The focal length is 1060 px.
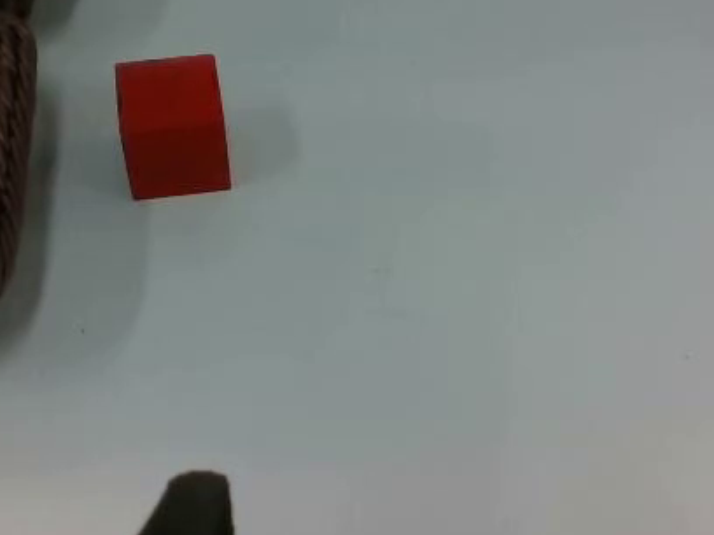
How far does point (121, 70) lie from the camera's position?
0.503 meters

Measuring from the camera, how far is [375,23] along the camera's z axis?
23.99 inches

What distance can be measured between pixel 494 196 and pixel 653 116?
10.3cm

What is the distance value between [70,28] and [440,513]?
14.01 inches

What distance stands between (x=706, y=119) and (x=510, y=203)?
4.70 inches

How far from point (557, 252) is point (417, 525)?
155 millimetres

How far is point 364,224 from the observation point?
0.513 metres

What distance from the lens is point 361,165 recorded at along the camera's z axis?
1.767 feet

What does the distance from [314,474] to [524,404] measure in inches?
3.67

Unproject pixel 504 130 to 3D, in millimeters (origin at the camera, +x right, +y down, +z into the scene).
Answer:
(76, -71, 556)

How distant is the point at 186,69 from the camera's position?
19.88 inches

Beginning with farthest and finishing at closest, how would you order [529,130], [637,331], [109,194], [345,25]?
[345,25], [529,130], [109,194], [637,331]

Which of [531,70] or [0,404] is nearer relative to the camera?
[0,404]

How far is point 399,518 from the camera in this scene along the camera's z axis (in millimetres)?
417

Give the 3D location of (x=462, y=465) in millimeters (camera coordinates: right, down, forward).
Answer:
(42, 79, 433)

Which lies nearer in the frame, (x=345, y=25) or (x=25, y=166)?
(x=25, y=166)

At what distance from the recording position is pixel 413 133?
0.553 metres

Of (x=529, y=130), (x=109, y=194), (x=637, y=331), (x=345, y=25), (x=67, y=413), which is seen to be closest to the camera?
(x=67, y=413)

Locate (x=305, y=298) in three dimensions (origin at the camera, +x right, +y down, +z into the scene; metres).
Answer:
(-0.023, 0.014, 0.484)

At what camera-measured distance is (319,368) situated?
0.460 m

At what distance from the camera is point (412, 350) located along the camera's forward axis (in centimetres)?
46.8

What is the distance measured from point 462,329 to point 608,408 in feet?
0.224

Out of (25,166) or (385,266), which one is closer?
(25,166)
